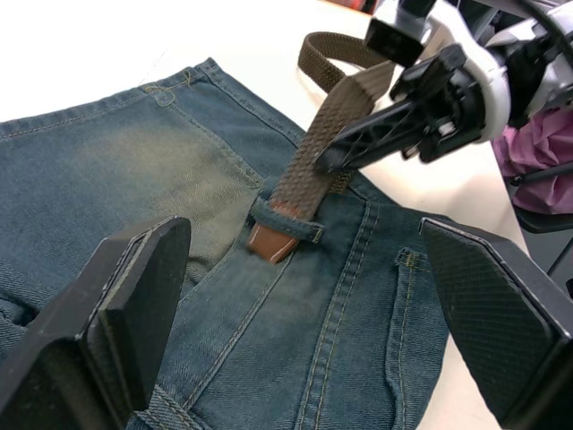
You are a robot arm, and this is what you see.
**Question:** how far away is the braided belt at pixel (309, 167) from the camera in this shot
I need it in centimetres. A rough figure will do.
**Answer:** 25 centimeters

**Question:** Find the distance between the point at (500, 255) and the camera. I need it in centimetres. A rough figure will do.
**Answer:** 7 centimeters

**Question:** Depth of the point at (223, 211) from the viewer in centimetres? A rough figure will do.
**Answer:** 27 centimeters

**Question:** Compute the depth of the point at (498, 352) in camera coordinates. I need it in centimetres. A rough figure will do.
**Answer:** 7 centimeters

